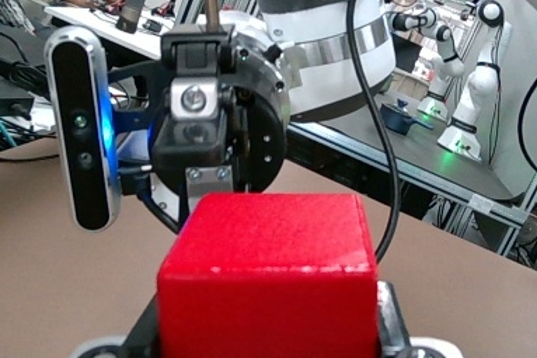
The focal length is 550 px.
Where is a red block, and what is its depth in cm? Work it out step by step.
Pixel: (267, 325)
Opposite edges: (159, 313), (377, 313)
Size in pixels = 377 − 159 = 218 px
Real size ≈ 4.7 cm
Depth = focal length × real size ÷ size in pixels = 550 × 4.7 ÷ 218 = 11.9 cm
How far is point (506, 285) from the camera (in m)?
1.17
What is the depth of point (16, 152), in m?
0.85
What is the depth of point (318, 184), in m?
1.29
